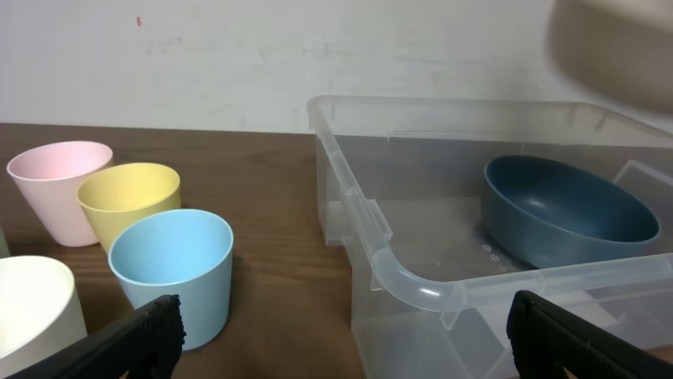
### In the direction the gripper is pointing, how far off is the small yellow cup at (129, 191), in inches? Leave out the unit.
8.3

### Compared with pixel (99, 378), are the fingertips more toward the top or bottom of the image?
top

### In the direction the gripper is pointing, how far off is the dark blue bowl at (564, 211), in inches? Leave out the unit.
11.8

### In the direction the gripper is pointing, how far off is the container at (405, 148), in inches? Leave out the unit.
12.8

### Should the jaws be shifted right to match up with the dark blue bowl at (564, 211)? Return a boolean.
true

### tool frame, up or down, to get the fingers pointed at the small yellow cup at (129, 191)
down

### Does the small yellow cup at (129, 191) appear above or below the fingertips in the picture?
above

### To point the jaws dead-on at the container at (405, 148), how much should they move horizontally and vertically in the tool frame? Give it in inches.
right by 3.2; down by 2.6

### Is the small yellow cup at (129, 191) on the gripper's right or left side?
left

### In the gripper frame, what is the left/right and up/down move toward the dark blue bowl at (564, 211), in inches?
right by 11.1; down by 5.4

